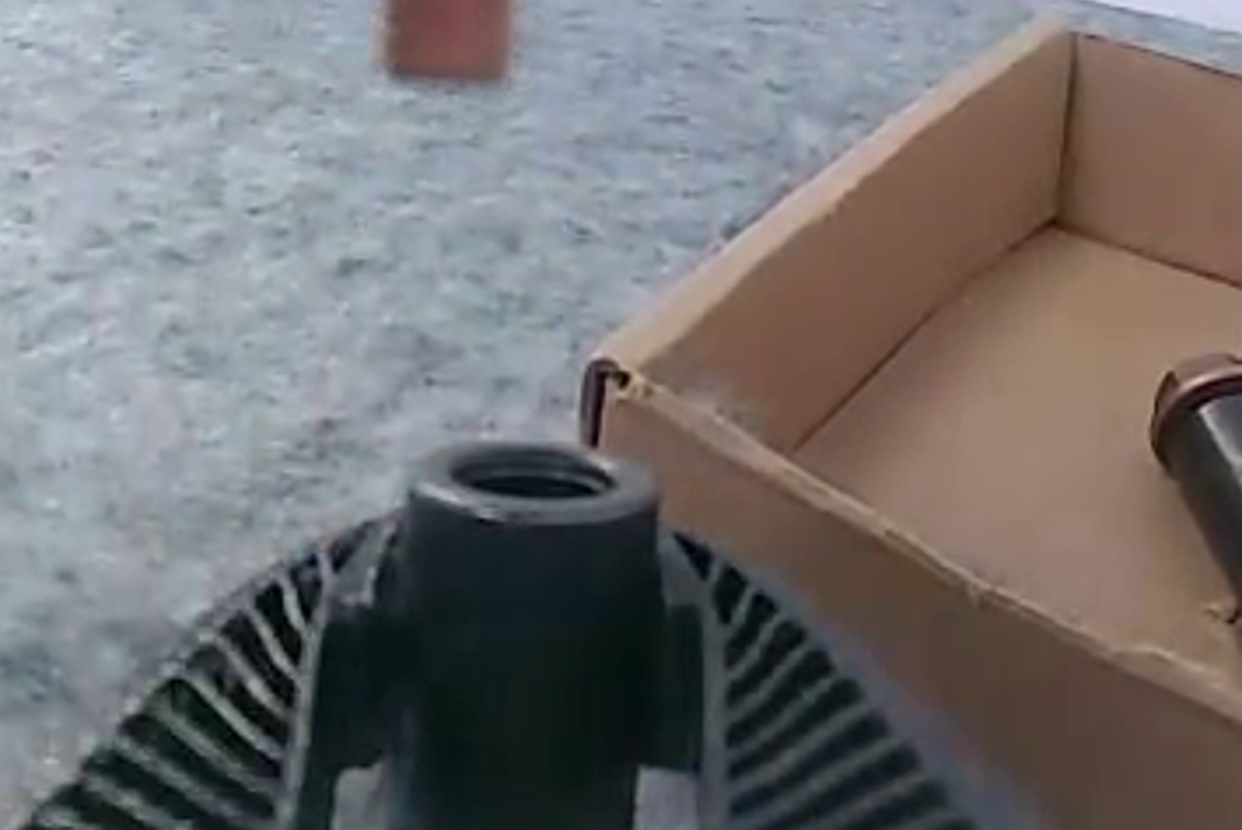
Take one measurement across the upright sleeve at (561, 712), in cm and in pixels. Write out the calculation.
Physical size ≈ 2.1 cm
Edge pixels: (386, 712), (659, 712)
Size in the image = 659 − 386 = 273 px
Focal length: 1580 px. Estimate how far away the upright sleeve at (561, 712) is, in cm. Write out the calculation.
Distance = focal length × physical size ÷ size in the image = 1580 × 2.1 ÷ 273 = 12.2 cm
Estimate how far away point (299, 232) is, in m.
0.299
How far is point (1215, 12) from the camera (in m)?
0.418
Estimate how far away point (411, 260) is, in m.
0.290
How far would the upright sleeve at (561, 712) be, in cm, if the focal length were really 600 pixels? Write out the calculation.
Distance = focal length × physical size ÷ size in the image = 600 × 2.1 ÷ 273 = 4.6 cm
